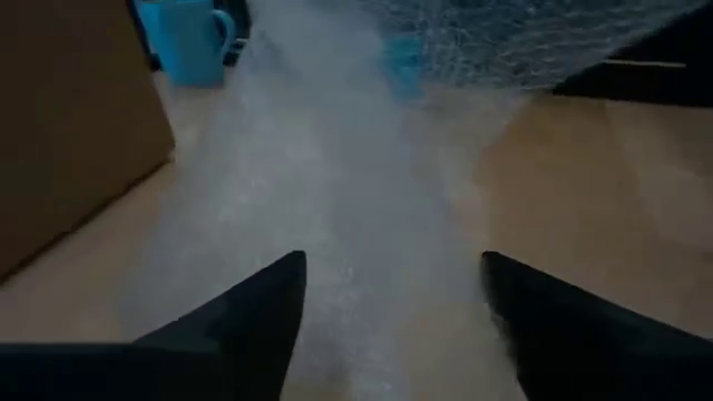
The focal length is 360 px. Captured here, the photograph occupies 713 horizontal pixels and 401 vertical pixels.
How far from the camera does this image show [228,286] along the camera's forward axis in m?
0.185

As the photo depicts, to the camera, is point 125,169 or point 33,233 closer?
point 33,233

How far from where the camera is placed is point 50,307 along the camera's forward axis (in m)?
0.177

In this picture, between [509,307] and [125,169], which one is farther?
[125,169]

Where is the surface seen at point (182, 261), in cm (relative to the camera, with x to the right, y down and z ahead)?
(-10.0, 3.2, 20.2)

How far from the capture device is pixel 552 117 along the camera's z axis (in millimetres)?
352

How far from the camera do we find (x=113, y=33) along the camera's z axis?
22.8 cm

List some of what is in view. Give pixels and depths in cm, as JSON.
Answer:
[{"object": "wrap", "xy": [333, 167], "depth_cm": 28.2}]

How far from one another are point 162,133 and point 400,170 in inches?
7.40

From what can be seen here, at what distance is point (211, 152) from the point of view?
0.318 meters

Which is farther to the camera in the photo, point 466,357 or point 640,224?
point 640,224

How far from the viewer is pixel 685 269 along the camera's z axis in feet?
0.602

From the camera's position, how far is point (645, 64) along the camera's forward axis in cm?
38.6

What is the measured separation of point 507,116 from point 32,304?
0.382m

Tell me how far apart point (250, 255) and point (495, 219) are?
0.485 feet

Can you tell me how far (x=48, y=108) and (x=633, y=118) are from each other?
459 millimetres

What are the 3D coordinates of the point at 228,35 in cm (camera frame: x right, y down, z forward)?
(-16.3, -21.1, 44.9)

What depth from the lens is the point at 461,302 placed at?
17.1 cm
